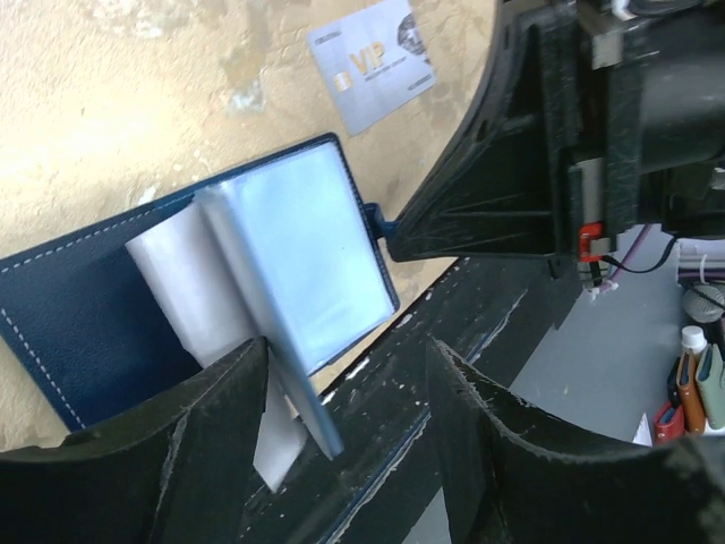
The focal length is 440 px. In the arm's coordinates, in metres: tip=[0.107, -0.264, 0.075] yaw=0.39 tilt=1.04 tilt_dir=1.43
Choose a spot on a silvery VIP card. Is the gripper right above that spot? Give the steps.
Silvery VIP card: pixel (374, 62)
Going straight down, the gripper lands at: (273, 333)
Error right in the image ≈ 0.070 m
Error up in the image ≈ 0.142 m
Image right, in the arm's axes = (cos(yaw), sin(yaw)) = (cos(0.39), sin(0.39)) = (0.925, 0.380)
Image up, in the arm's axes = (-sin(yaw), cos(yaw)) = (-0.380, 0.925)
Move = error right × image right + error up × image up = 0.070 × (0.925, 0.380) + 0.142 × (-0.380, 0.925) = (0.011, 0.158) m
New position = tip + move = (0.107, -0.264) + (0.011, 0.158) = (0.118, -0.106) m
Distance to move = √(0.011² + 0.158²) = 0.158 m
Lined up (within 0.02 m)? 0.158 ≥ 0.02, so no
